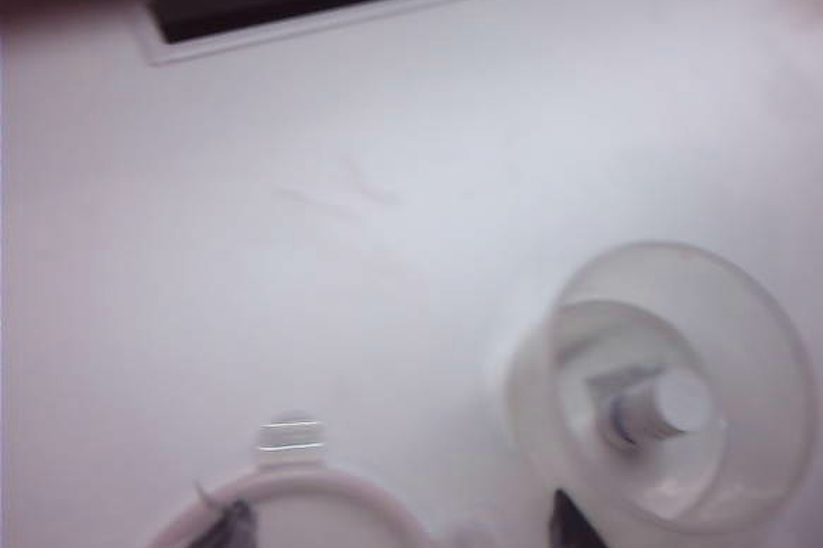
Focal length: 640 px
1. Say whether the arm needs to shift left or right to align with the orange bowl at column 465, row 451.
no orange bowl in this image
